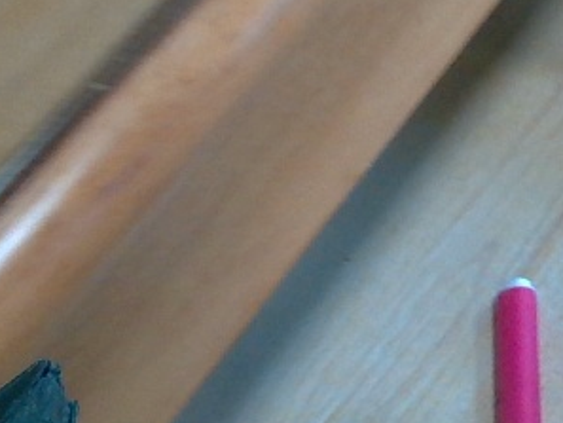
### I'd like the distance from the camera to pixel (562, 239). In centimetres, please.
Its depth is about 30.9 centimetres.

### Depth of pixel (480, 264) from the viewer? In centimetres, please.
Approximately 31.3 centimetres.

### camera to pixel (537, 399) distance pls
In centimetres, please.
Somewhere near 27.1 centimetres.

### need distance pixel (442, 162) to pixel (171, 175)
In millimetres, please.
Just about 238 millimetres.

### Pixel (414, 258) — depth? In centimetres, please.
32.5 centimetres from the camera.

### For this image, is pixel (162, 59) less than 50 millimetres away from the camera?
No.

